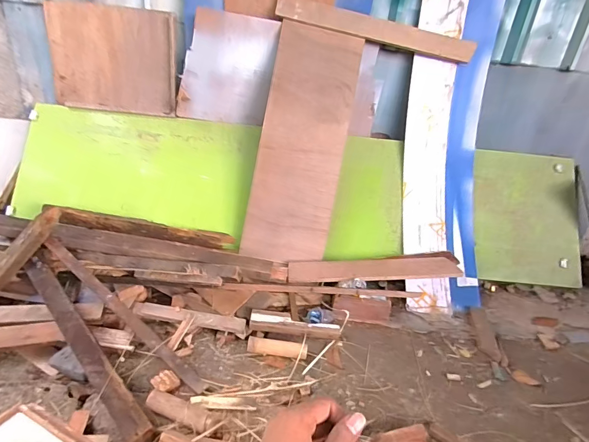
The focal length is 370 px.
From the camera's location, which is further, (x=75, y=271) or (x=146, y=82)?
(x=146, y=82)

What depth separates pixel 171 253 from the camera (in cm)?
127.3

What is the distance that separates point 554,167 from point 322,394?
1.362 m

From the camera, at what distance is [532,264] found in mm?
1558

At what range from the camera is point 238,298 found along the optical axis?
1.288 m

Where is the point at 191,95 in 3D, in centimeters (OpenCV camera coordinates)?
(-42.9, -52.6, 153.3)

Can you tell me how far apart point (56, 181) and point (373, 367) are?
146.5 cm

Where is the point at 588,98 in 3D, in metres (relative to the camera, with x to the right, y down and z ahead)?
(1.256, -0.521, 1.563)

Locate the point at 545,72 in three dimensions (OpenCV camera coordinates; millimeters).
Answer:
(1049, -619, 1529)

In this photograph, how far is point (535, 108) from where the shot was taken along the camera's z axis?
1619 mm

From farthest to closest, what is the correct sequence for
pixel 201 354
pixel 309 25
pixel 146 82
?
pixel 146 82 > pixel 309 25 > pixel 201 354

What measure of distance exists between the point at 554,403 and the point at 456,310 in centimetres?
40.7

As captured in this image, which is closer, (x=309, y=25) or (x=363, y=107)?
(x=309, y=25)

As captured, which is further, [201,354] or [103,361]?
[201,354]

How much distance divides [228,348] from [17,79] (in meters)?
1.525

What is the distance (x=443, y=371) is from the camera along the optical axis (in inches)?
46.59

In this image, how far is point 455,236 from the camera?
152.3 centimetres

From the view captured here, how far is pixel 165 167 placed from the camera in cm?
158.0

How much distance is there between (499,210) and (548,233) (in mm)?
229

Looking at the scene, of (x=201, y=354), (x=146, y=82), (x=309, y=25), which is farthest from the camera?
(x=146, y=82)

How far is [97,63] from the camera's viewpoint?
5.104 feet

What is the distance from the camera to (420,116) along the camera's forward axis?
154.6cm

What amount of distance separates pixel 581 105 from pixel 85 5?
6.951 ft
